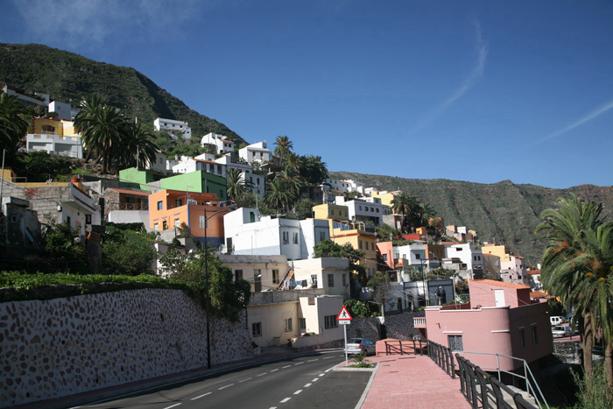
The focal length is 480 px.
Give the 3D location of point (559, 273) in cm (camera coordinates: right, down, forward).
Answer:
(1488, 407, 2805)

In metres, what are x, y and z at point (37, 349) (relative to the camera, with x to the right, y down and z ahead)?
(-9.55, 5.12, 16.89)

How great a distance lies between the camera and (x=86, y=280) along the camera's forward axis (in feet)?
68.2

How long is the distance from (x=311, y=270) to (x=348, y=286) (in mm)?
6358

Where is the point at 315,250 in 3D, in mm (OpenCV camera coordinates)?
(1050, 5302, 54406)

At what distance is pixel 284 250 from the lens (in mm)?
52812

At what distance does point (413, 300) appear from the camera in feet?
197

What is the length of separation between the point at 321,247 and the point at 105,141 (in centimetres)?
3635

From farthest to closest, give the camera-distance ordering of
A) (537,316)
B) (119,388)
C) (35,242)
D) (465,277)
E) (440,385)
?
1. (465,277)
2. (537,316)
3. (35,242)
4. (119,388)
5. (440,385)

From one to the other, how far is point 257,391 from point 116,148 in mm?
61025

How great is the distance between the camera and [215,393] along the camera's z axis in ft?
57.0

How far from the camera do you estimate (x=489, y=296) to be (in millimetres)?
40031

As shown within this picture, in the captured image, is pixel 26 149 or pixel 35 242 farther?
pixel 26 149

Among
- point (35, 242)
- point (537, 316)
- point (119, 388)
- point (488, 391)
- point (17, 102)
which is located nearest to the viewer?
point (488, 391)

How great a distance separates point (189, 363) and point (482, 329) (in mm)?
18048

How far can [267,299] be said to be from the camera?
39.7 metres

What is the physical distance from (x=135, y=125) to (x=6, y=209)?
51812 millimetres

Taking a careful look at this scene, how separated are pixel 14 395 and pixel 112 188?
48.6 meters

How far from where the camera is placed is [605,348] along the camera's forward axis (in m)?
27.6

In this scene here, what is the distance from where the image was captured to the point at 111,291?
22.0 metres

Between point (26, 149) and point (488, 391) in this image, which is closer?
point (488, 391)

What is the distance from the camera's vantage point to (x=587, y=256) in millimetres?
27438
